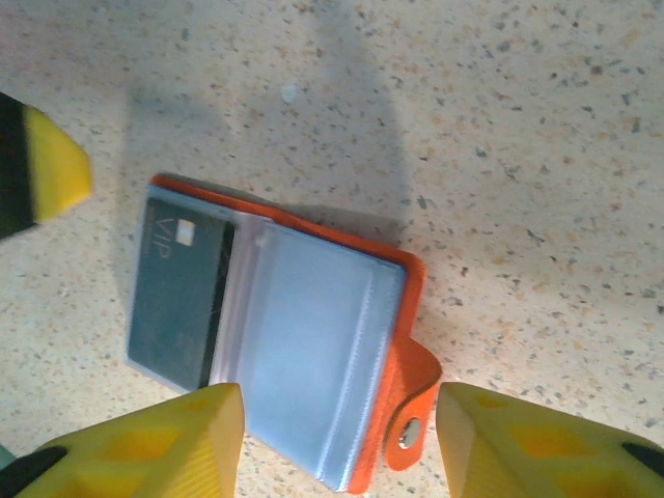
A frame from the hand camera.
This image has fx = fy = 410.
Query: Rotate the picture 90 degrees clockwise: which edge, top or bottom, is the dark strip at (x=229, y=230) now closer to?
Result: Top
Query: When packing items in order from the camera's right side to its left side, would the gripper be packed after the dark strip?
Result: No
